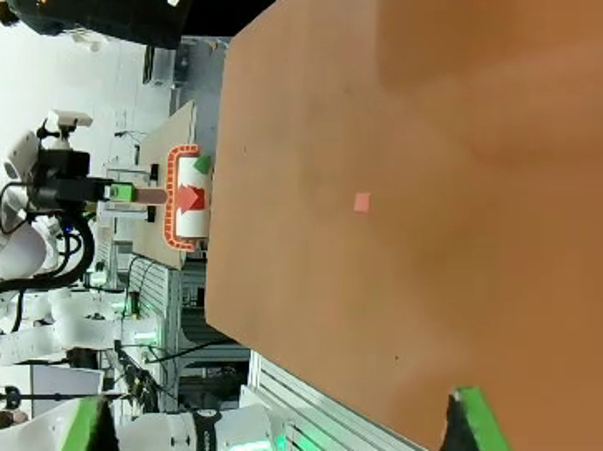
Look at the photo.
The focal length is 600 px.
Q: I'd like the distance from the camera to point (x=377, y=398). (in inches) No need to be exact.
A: Looks like 25 inches.
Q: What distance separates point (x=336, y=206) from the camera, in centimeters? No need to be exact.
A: About 77 centimeters.
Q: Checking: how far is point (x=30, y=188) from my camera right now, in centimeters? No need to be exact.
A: I'd say 82 centimeters.
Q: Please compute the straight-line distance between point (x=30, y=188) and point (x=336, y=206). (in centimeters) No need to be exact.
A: Roughly 44 centimeters in a straight line.
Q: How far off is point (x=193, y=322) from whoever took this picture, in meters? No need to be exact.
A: Approximately 2.30 meters.
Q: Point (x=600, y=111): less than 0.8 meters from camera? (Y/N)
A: Y
